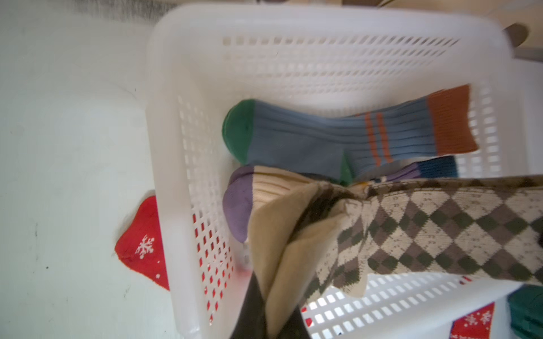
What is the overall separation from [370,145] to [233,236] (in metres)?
0.203

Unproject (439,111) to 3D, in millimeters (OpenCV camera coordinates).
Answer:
(209, -65, 234)

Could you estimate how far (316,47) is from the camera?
166 millimetres

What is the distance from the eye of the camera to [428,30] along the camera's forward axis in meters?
0.178

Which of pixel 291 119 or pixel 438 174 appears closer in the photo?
pixel 291 119

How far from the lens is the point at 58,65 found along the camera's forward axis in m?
0.193

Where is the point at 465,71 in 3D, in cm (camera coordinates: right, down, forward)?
(22.5, -10.5, 21.8)

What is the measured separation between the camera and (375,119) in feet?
0.843

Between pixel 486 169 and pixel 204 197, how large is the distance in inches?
12.32

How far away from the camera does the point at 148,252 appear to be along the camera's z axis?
20.0 cm

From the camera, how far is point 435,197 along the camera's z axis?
0.496 feet

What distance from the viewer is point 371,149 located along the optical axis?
0.251 metres

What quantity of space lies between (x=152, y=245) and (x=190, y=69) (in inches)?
6.69

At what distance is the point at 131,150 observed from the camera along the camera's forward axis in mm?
207

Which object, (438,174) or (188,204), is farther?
(438,174)

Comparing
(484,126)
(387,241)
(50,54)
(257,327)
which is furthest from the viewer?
(484,126)

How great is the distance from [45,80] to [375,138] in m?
0.376
